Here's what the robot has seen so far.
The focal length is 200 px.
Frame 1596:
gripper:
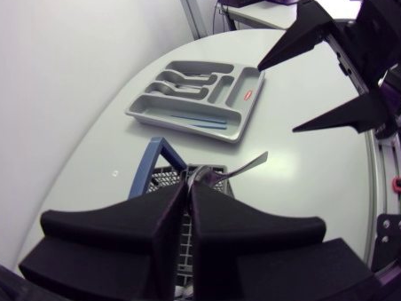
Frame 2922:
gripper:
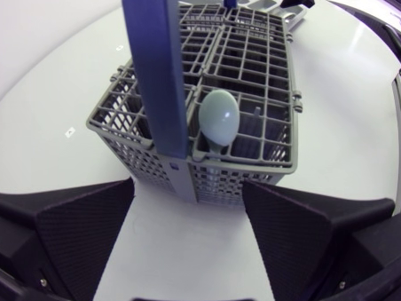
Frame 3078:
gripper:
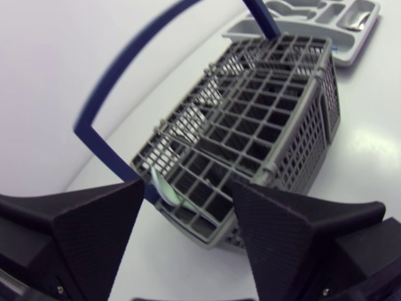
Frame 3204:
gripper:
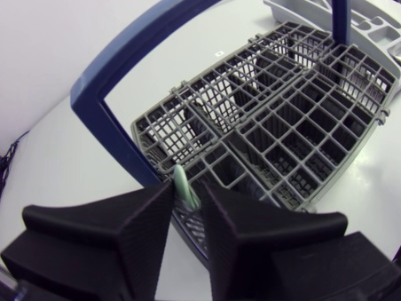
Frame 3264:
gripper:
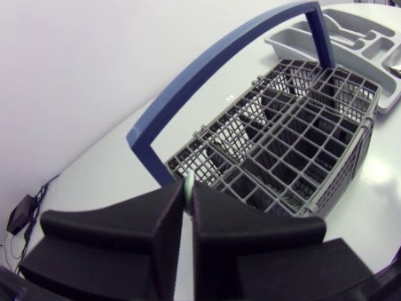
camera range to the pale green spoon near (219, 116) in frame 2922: 10 centimeters
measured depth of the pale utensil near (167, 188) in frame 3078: 15 centimeters
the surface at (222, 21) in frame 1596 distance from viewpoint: 135 centimeters
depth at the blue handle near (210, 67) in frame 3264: 11 centimeters
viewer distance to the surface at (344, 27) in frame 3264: 39 centimeters
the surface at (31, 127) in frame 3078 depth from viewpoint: 50 centimeters
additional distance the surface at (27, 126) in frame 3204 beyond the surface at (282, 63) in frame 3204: 39 centimeters
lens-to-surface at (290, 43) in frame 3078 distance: 18 centimeters
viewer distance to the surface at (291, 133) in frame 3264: 18 centimeters
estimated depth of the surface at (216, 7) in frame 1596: 120 centimeters
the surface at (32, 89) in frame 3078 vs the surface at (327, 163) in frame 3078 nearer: The surface at (327, 163) in frame 3078
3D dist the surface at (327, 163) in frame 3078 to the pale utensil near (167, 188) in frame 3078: 19 centimeters
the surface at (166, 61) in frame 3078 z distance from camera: 66 centimeters
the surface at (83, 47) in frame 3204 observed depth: 47 centimeters
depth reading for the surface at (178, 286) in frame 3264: 24 centimeters
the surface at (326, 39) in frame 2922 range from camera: 39 centimeters
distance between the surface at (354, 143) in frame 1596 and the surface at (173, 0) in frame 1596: 120 centimeters
